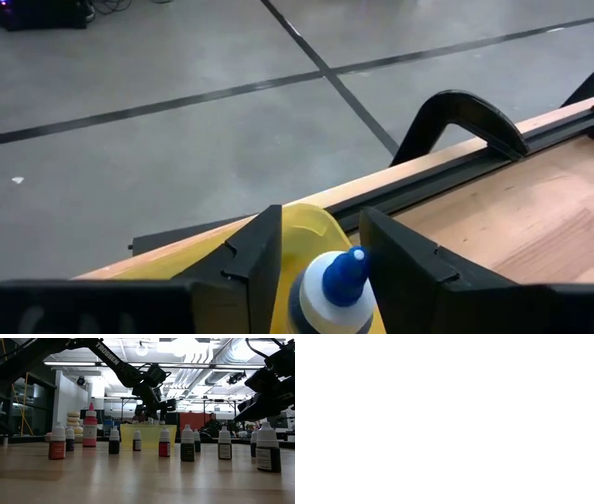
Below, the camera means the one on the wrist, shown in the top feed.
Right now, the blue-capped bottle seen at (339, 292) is 26 millimeters from the gripper tips.
